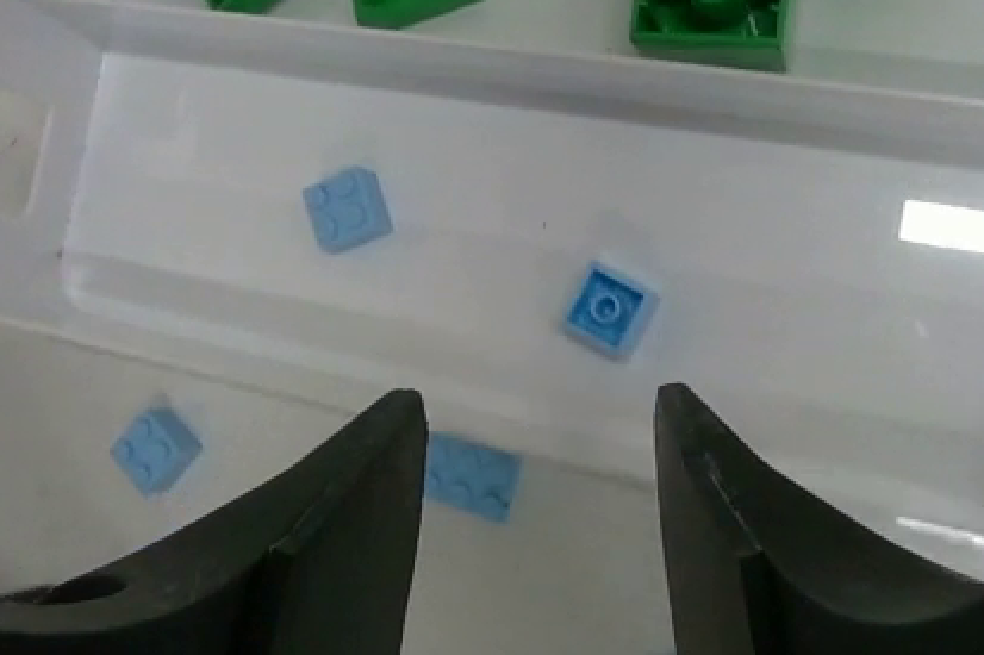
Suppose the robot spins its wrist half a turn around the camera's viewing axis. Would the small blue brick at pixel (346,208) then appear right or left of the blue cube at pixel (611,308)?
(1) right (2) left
(1)
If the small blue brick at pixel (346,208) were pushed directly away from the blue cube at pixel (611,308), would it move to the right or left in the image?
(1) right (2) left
(2)
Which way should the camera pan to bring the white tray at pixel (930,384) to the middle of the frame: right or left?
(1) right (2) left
(1)
